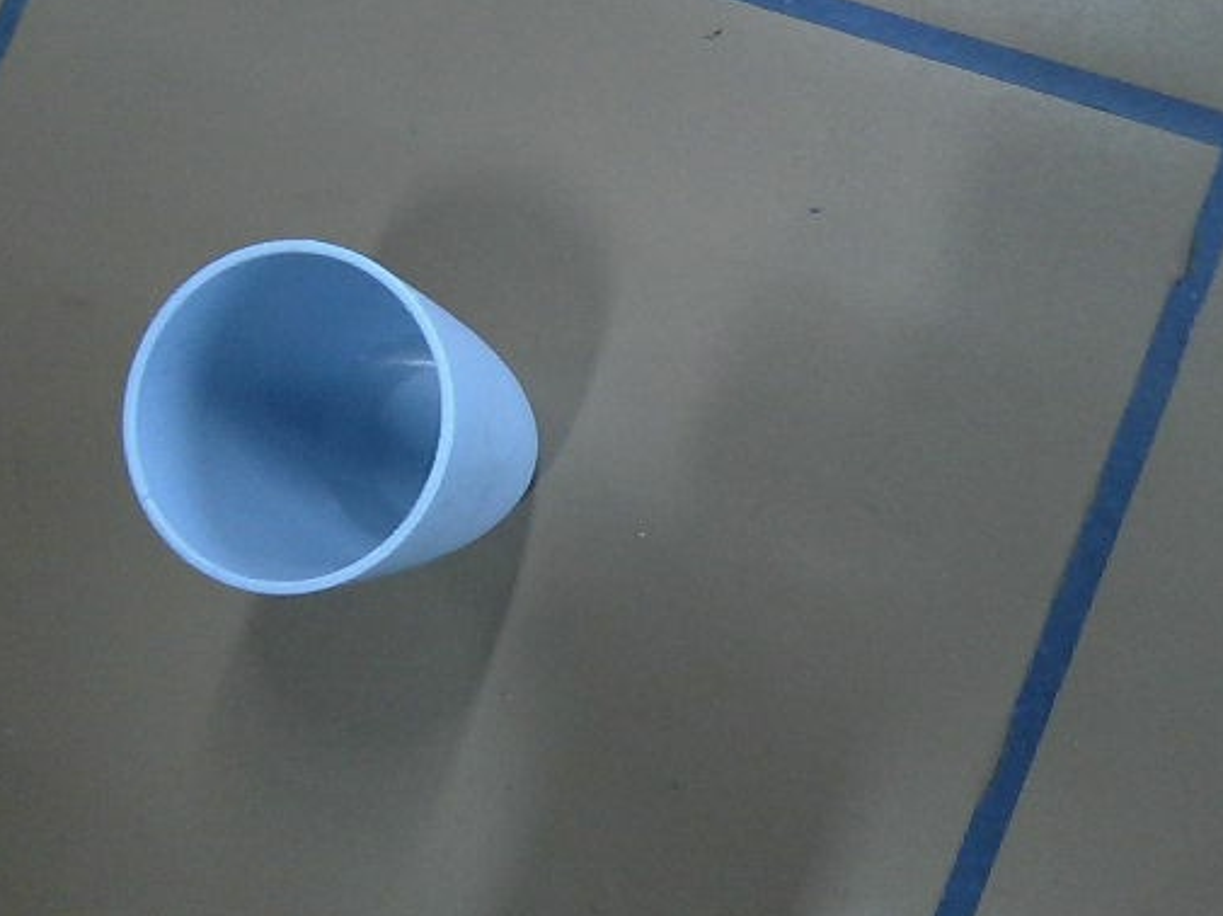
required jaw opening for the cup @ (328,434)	3 inches
